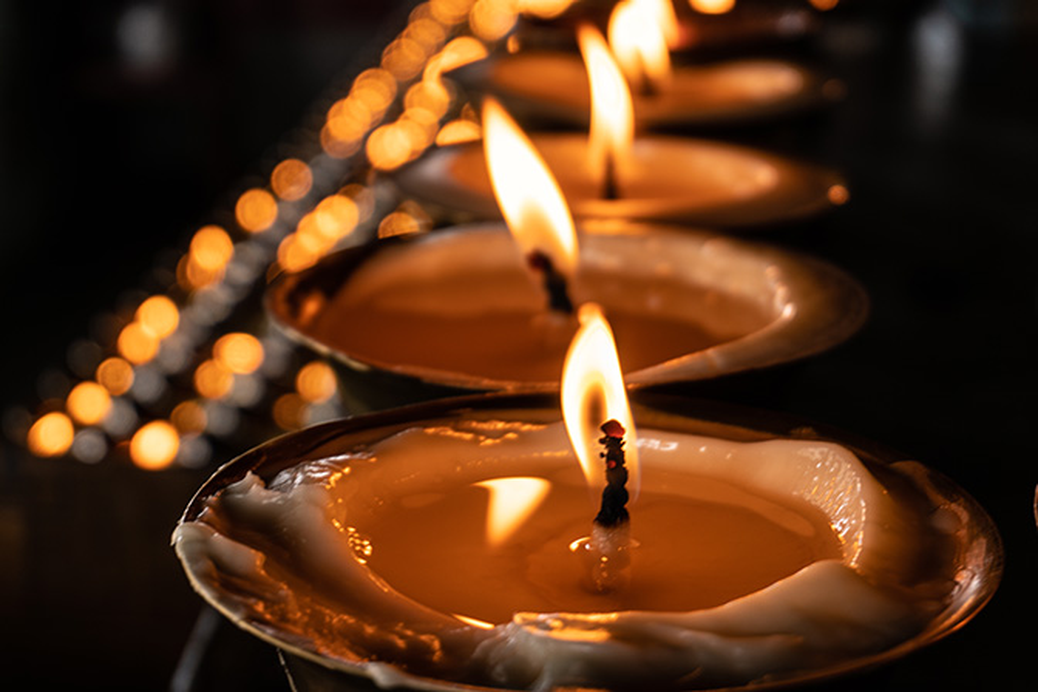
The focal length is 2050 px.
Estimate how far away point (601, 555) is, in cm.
18.2
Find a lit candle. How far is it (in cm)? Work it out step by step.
Position in the image: (525, 593)
Edges: (173, 538), (995, 563)
Apparent size = √((995 − 173)² + (563 − 538)²) = 822 px
Actual size ≈ 7.2 cm
Depth = focal length × actual size / apparent size = 2050 × 7.2 / 822 = 18.0 cm
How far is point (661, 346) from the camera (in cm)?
25.2
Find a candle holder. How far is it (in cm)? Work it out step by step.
Position in the image: (521, 342)
Edges: (275, 318), (864, 300)
Apparent size = √((864 − 275)² + (318 − 300)²) = 589 px
Actual size ≈ 7.4 cm
Depth = focal length × actual size / apparent size = 2050 × 7.4 / 589 = 25.8 cm
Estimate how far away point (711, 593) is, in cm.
18.0
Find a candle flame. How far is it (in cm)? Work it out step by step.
Position in the image: (597, 396)
Edges: (584, 303), (632, 496)
Apparent size = √((632 − 584)² + (496 − 303)²) = 199 px
Actual size ≈ 1.8 cm
Depth = focal length × actual size / apparent size = 2050 × 1.8 / 199 = 18.5 cm
